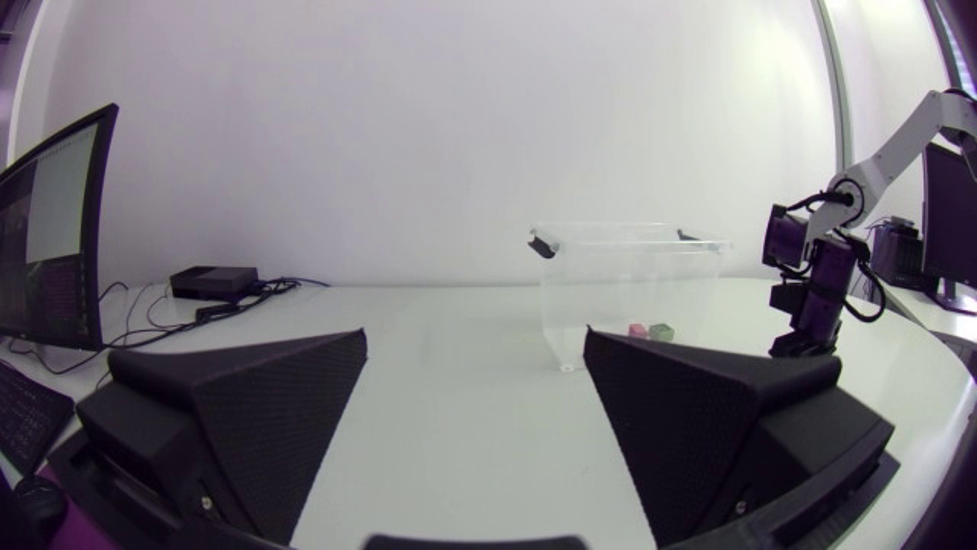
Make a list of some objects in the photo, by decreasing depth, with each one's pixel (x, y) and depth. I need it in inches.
1. black box: [223, 283], 25.6 in
2. clear plastic bin: [605, 277], 16.0 in

